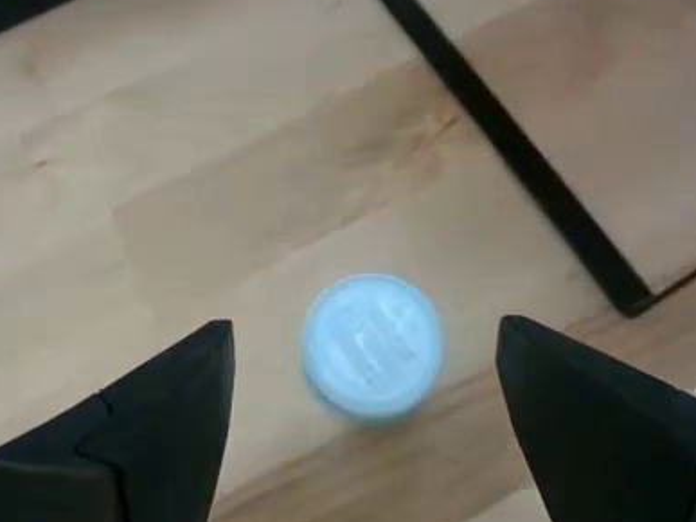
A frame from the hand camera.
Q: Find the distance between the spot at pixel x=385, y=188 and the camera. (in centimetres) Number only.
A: 18.6
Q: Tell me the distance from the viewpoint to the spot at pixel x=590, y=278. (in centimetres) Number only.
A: 17.4
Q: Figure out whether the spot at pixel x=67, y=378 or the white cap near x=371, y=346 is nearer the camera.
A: white cap near x=371, y=346
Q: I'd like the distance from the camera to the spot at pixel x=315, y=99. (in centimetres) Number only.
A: 19.9
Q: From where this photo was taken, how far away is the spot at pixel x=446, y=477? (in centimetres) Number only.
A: 15.6
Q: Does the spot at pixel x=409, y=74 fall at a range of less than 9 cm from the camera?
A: No
